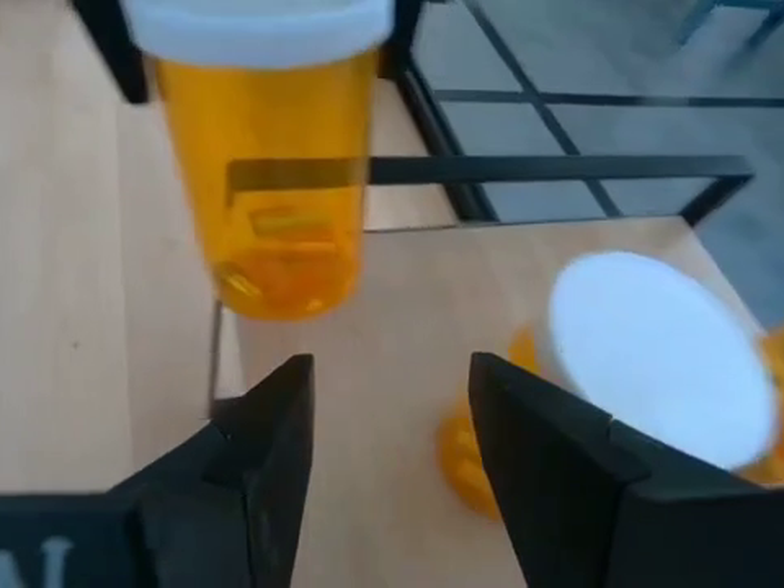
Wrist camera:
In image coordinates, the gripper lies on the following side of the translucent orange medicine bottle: right.
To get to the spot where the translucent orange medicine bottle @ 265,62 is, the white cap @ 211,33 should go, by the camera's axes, 0.008 m to the right, 0.004 m down and 0.003 m forward.
